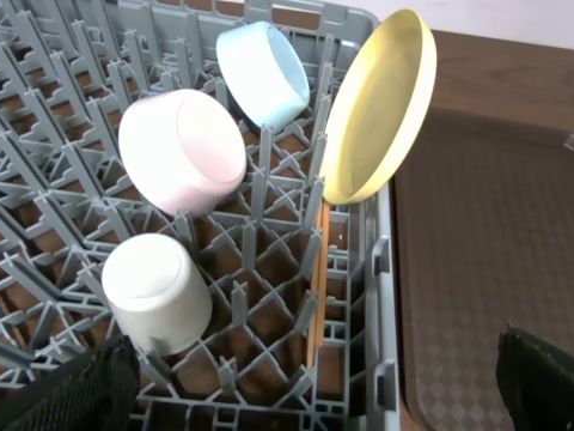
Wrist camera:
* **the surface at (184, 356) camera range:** 330 millimetres
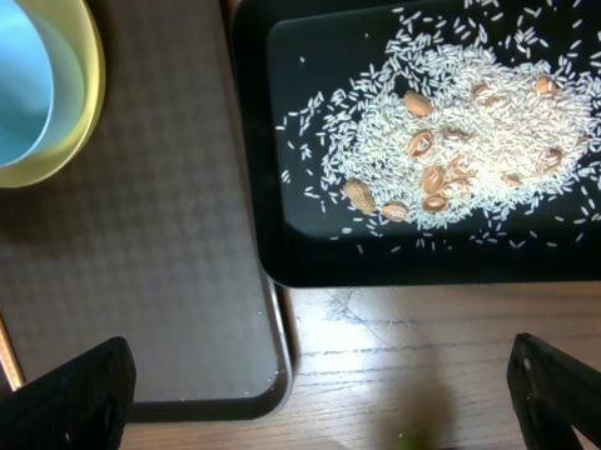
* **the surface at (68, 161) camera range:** 328 millimetres
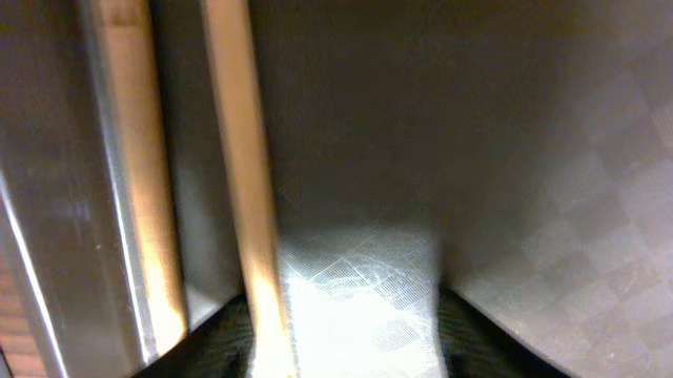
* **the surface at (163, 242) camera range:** 80 millimetres
